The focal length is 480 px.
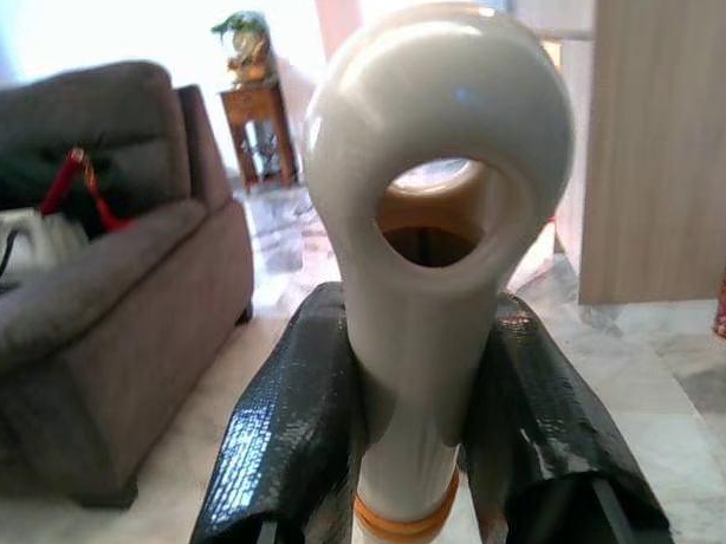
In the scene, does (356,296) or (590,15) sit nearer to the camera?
(356,296)

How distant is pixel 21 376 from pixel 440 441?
3.416 ft

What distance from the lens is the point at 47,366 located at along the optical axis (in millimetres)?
876

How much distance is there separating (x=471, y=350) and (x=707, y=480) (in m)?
1.159

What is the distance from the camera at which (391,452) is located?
84 mm

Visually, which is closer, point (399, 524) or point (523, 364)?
point (523, 364)

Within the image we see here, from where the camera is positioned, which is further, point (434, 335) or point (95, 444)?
point (95, 444)

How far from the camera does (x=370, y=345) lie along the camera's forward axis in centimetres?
6.7

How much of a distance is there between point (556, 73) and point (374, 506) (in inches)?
3.37

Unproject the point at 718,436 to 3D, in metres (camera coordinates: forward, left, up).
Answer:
(1.007, -0.753, -0.350)

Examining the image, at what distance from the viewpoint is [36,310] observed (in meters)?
0.875

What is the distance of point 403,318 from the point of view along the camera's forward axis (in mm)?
62

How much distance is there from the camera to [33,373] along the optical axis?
2.892 ft

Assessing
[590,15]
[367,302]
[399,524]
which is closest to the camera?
[367,302]

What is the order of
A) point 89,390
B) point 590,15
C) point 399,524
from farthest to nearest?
point 590,15 → point 89,390 → point 399,524

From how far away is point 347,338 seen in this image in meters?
0.072

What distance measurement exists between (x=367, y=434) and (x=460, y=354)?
0.023 metres

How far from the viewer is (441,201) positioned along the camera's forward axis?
0.067 m

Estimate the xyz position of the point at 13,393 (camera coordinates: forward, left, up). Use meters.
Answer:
(0.908, 0.655, -0.227)

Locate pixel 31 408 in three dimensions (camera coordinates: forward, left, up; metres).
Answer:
(0.921, 0.631, -0.260)

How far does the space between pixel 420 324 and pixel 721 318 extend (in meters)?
1.520

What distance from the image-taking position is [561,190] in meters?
0.065

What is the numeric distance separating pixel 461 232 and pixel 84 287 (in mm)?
1024
